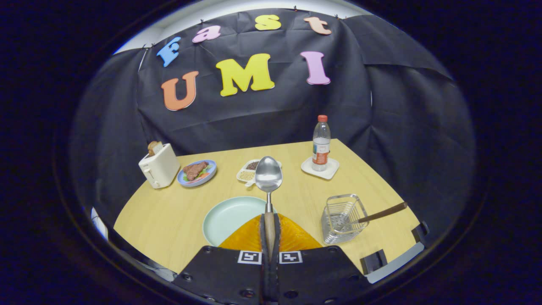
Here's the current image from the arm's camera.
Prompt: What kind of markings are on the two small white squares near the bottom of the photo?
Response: Black square marker patterns

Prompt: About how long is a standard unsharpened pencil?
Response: About 19 cm (7.5 inches)

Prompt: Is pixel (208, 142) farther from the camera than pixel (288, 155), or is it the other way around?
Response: pixel (208, 142)

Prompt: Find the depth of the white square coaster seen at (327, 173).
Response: 47.7 centimetres

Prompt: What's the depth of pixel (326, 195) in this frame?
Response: 38.5 centimetres

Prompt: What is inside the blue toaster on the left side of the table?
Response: The toaster is white, and it seems to hold bread.

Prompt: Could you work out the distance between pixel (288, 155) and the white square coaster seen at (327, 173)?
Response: 24.2 centimetres

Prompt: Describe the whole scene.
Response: A fisheye view shows a light wooden table with a white toaster, a plate of food, a small white dish, a bottle, a wire basket with a handle and a pale green plate. A spoon sticks up in the foreground by the gripper. Behind the table, colourful letters spelling "Fast UMI" hang on a dark cloth.

